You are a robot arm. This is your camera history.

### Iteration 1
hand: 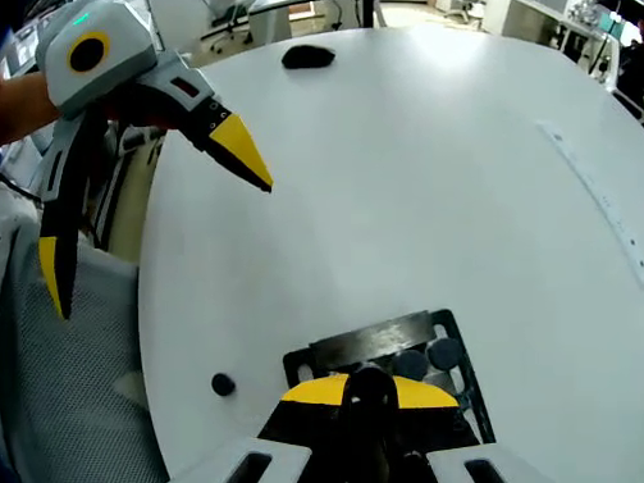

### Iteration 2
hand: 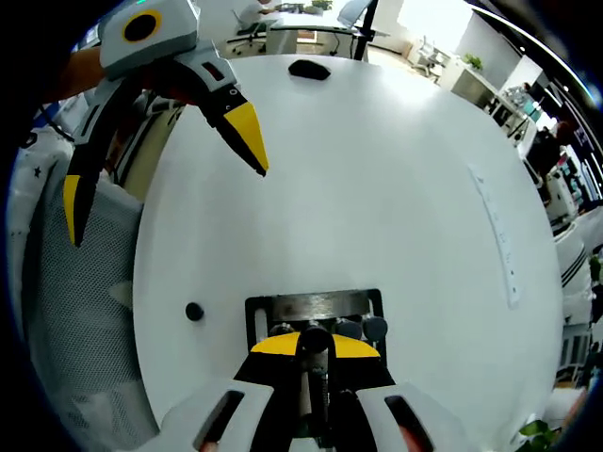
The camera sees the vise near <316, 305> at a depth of 14.9 cm.
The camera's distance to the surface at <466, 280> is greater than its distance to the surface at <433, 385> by 5.1 cm.
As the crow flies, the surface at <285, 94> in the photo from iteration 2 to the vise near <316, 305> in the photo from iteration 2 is 36.5 cm.
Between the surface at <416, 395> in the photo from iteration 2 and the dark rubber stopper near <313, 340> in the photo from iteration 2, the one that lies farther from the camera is the dark rubber stopper near <313, 340> in the photo from iteration 2.
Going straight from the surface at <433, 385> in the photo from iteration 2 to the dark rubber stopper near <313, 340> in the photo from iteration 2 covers 20.6 cm.
